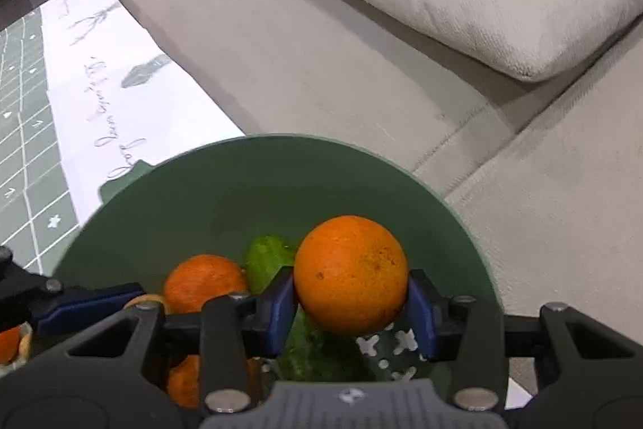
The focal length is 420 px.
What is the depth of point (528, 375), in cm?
17.6
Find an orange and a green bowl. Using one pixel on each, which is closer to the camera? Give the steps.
Orange: at (351, 272), depth: about 11.9 cm
Green bowl: at (210, 198), depth: about 20.3 cm
Comparison: 11.9 < 20.3
Closer to the camera: orange
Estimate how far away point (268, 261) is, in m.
0.197
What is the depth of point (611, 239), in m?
0.211
